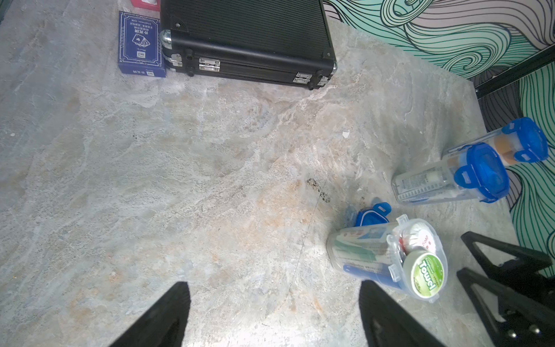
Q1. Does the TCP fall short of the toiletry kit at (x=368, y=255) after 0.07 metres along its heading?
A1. yes

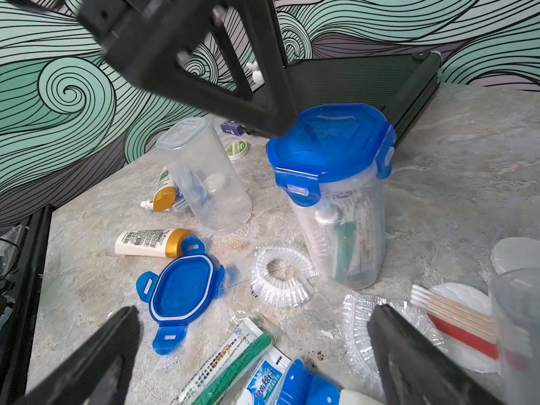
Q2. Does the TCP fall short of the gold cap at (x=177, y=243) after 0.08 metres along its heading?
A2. yes

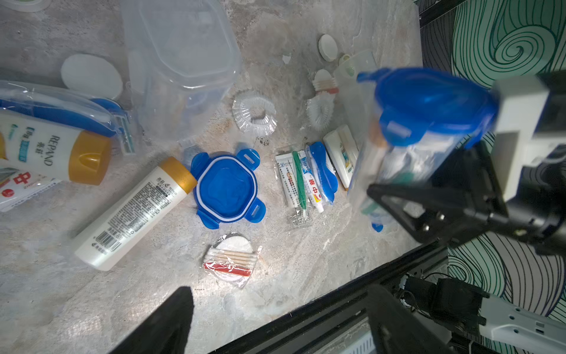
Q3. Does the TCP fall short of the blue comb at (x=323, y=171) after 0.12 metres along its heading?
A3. yes

